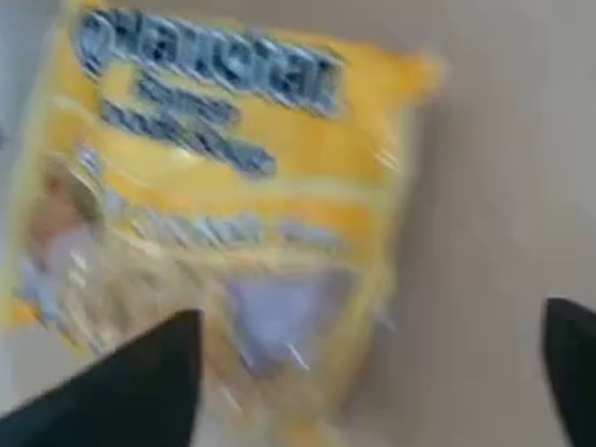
Operator: Point <6, 148> vs point <559, 131>: is the first one farther from the camera? Answer in JSON.
Robot: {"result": true}
Operator: From this vantage point, how far off is point <434, 207> in cm? No need to be exact. Answer in JSON.
Robot: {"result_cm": 16}
Operator: ok so point <567, 369> and point <438, 351>, which one is further away from the camera in this shot
Answer in JSON.
Robot: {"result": "point <438, 351>"}
Operator: Point <457, 95> is how far from the camera in cm? No need to be exact. Answer in JSON.
Robot: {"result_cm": 16}
Operator: How far does the camera sit from point <442, 51> in cm? No need to be exact. Answer in JSON.
Robot: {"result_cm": 16}
